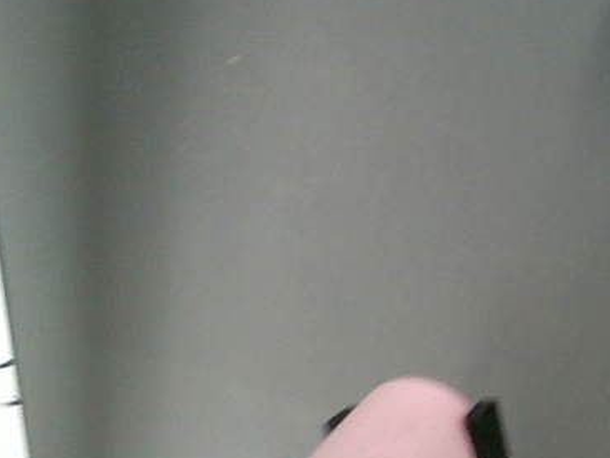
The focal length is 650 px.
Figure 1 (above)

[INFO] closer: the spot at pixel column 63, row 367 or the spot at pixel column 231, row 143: the spot at pixel column 231, row 143
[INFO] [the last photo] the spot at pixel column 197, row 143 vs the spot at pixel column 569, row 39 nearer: the spot at pixel column 569, row 39
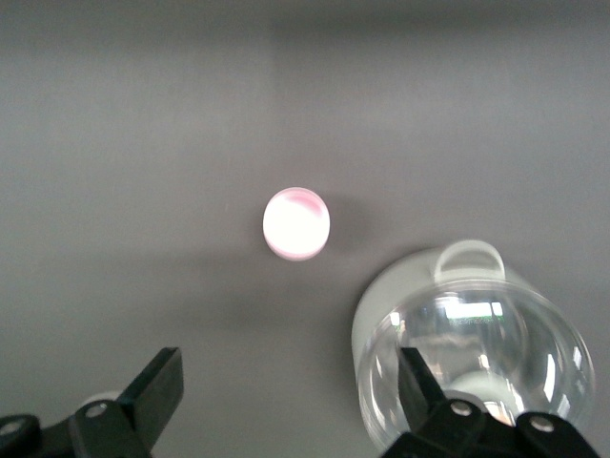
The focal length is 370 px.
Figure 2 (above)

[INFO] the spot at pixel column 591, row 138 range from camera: 450 mm
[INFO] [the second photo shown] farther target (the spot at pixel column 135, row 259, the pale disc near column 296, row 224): the spot at pixel column 135, row 259
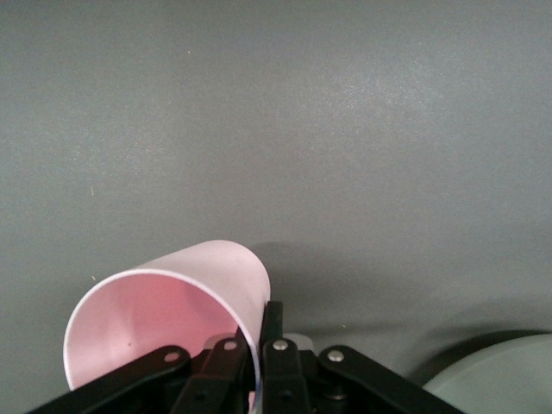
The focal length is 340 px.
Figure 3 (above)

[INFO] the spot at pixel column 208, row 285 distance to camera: 125 mm
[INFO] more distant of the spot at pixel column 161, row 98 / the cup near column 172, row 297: the spot at pixel column 161, row 98
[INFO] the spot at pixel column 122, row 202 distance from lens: 232 mm
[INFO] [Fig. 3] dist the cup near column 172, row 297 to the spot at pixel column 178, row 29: 176 mm
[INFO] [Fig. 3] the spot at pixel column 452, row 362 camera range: 224 mm
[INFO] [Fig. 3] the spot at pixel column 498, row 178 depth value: 217 mm
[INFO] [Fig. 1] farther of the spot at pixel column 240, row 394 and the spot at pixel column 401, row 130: the spot at pixel column 240, row 394
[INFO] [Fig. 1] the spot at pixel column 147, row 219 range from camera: 687 mm
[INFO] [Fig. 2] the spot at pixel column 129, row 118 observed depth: 495 mm
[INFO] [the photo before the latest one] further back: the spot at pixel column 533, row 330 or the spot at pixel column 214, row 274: the spot at pixel column 214, row 274
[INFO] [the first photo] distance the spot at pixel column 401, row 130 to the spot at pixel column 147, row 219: 281 mm
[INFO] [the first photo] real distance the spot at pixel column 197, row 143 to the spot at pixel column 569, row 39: 342 mm
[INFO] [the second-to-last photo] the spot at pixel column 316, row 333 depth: 536 mm
